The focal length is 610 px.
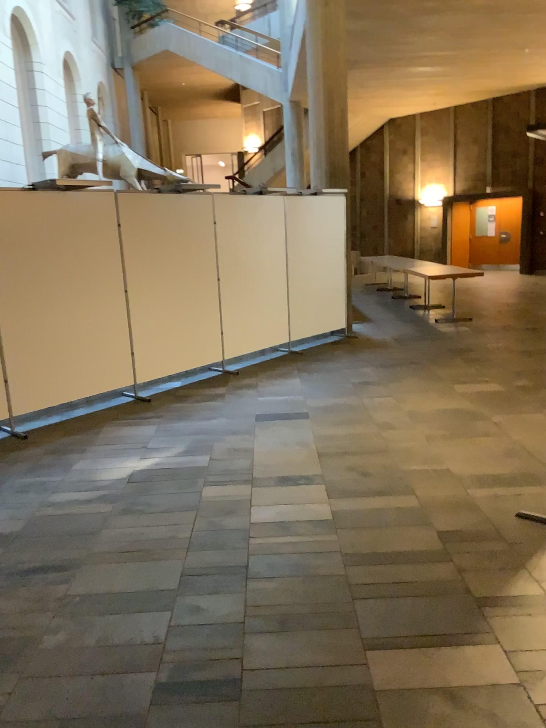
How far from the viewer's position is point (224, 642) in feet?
7.58

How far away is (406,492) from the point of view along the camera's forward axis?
3527mm

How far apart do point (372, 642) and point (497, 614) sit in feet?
1.76

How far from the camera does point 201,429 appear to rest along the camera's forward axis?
4.85m

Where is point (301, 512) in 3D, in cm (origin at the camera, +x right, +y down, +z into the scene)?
(16, 86, 335)

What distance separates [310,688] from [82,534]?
1.62 metres

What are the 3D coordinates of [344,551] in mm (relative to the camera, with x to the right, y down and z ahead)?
(348, 942, 2912)

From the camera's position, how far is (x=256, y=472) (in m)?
3.95

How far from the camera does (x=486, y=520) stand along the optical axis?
124 inches

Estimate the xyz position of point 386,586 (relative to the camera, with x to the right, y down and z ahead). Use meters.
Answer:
(0.50, 0.99, 2.62)

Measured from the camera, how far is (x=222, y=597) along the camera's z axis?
2.60 meters

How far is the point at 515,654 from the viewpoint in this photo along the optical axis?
2.18 metres

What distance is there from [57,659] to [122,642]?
0.79 feet

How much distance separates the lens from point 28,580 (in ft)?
9.22

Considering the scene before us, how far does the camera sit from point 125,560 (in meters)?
2.93
